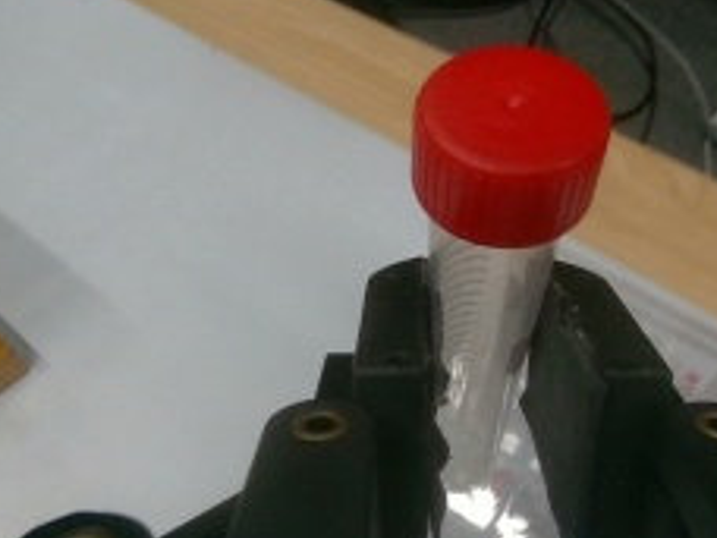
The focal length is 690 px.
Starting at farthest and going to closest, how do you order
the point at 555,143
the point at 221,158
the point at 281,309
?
the point at 221,158, the point at 281,309, the point at 555,143

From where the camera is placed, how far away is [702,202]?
318 mm

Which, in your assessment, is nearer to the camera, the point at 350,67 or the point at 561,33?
the point at 350,67

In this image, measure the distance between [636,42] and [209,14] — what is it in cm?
127.3

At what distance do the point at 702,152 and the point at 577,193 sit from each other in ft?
4.41

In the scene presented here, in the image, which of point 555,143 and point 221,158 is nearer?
point 555,143

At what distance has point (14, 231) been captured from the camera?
0.957 ft

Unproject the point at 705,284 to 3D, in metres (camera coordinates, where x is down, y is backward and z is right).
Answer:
(0.007, -0.287, 0.152)

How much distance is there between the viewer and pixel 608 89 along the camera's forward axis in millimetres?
1343

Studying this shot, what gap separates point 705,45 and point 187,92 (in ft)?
4.68

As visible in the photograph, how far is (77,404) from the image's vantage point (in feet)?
0.79

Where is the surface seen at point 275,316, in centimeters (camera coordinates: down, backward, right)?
(1.8, -26.1, -3.1)

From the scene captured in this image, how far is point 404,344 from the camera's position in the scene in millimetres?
78

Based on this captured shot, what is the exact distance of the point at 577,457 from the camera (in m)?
0.08

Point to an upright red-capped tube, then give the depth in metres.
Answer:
[514,143], 0.054 metres

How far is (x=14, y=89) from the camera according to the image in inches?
13.74

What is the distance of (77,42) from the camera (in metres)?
0.37

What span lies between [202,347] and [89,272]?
61mm
